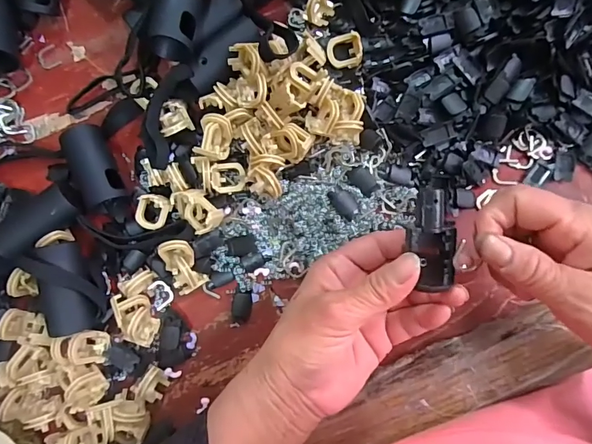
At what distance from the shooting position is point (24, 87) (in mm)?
324

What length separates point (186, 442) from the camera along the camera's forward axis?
21.4 cm

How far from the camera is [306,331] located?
213 millimetres

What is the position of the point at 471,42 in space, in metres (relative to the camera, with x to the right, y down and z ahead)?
(0.121, -0.125, 0.285)

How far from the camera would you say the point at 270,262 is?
0.982 ft

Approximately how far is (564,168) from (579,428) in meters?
0.165

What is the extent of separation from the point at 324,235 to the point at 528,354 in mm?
150

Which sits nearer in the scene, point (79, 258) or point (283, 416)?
point (283, 416)

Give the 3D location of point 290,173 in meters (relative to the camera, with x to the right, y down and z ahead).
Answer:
(-0.004, -0.034, 0.289)

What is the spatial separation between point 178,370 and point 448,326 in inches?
7.56

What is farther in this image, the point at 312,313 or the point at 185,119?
the point at 185,119

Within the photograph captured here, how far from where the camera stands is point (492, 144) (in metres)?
0.300

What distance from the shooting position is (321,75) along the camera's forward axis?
0.281 m

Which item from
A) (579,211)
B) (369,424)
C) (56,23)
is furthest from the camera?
(56,23)

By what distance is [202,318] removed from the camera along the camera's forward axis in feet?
0.988

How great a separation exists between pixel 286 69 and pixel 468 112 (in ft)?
0.426

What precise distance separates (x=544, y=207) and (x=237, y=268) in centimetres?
19.2

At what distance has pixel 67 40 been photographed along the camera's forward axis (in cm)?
32.5

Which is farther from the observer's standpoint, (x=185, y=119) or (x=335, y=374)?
(x=185, y=119)

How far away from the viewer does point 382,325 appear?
0.248m

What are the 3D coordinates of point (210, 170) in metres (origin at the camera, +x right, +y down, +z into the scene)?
(-0.060, -0.036, 0.287)

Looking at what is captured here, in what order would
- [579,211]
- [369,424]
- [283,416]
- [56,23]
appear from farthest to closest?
1. [56,23]
2. [369,424]
3. [283,416]
4. [579,211]

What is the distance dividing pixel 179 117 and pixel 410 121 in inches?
6.67
